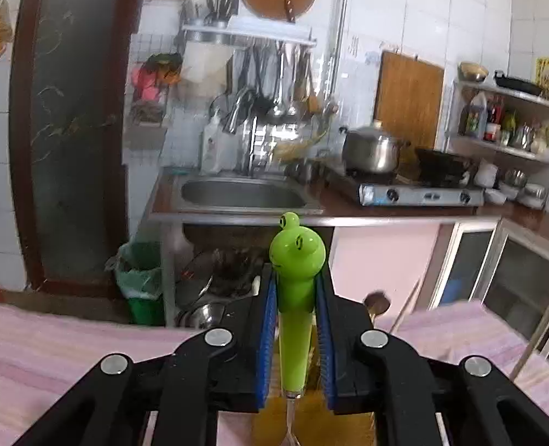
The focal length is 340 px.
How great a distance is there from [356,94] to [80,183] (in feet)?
4.70

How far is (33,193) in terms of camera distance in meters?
1.39

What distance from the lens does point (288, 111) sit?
144.3 centimetres

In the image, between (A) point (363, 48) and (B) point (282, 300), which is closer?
(B) point (282, 300)

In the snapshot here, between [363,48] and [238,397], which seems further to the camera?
[363,48]

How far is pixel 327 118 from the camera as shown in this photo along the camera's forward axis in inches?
60.26

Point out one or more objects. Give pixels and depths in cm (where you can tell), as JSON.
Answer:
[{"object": "bench", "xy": [22, 368]}, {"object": "yellow-brown holder", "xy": [339, 431], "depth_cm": 31.1}, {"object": "sink", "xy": [243, 194], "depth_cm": 125.7}]

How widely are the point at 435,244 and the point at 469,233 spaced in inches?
6.78

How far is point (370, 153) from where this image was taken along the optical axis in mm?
1274

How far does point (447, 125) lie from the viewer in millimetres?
1781

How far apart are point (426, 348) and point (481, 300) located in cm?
127.0

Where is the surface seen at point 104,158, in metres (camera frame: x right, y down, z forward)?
(-0.797, -0.281, 1.420)

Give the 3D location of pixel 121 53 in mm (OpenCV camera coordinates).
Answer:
(-694, -727, 1252)

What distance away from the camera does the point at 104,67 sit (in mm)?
1260

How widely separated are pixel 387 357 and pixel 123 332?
51.6 cm

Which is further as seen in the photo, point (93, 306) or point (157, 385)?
point (93, 306)

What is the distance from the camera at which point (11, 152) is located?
4.183 ft

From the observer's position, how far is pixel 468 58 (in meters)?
1.65
